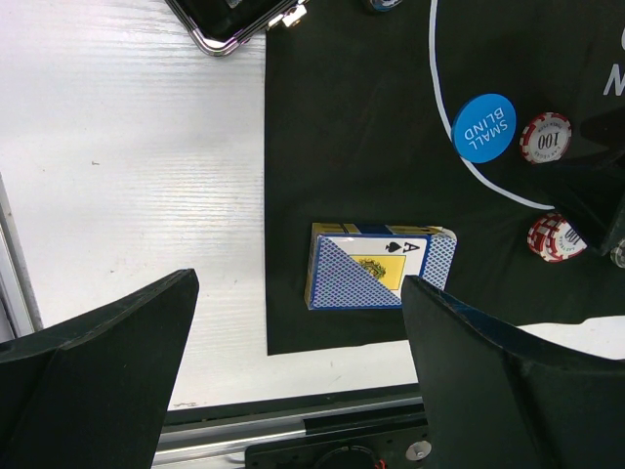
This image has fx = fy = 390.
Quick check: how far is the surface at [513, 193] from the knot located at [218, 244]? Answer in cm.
I can't tell, because I don't see any knot.
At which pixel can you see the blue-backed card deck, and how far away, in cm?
[381, 266], 29.5 cm
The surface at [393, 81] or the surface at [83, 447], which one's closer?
The nearer one is the surface at [83, 447].
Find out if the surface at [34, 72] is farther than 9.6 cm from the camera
Yep
